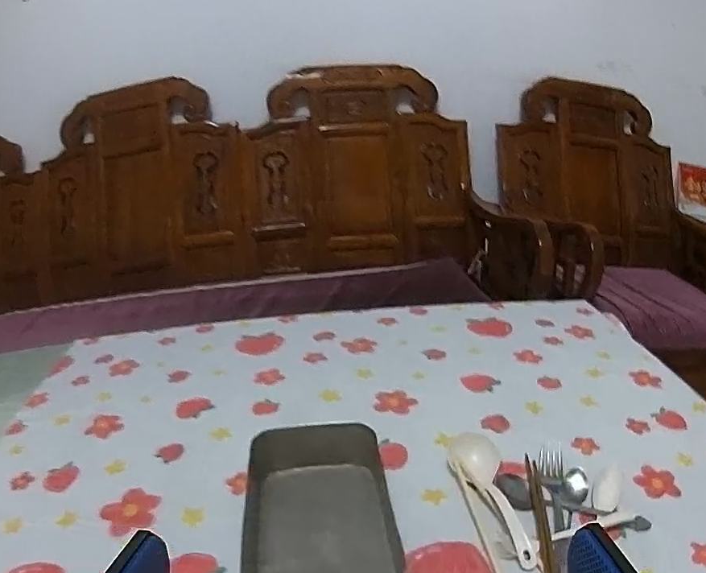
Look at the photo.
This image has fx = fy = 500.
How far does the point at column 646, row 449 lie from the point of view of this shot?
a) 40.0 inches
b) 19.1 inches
b

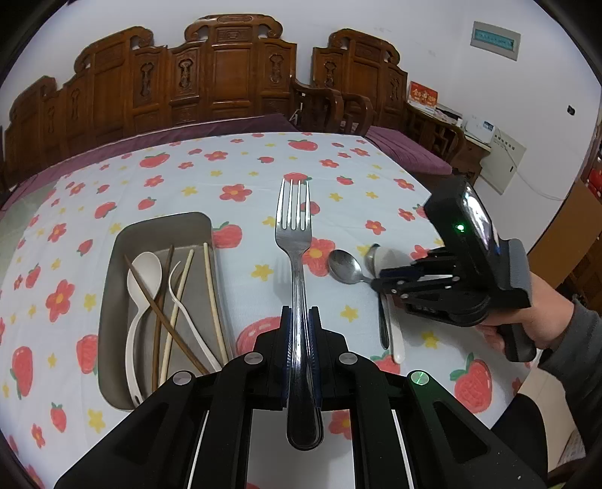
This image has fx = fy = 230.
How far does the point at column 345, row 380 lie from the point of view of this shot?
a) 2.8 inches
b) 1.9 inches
a

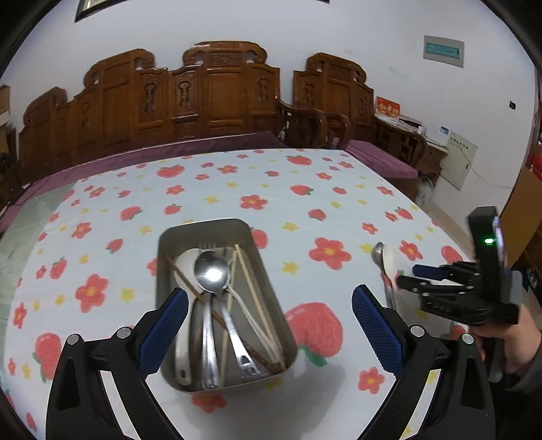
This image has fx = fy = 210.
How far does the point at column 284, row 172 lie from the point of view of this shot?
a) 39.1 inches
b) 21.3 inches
b

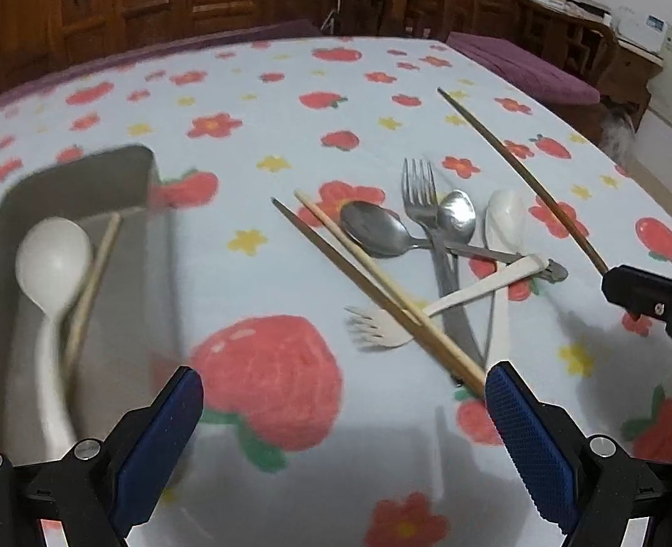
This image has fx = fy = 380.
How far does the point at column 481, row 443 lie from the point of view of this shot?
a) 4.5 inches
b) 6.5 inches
b

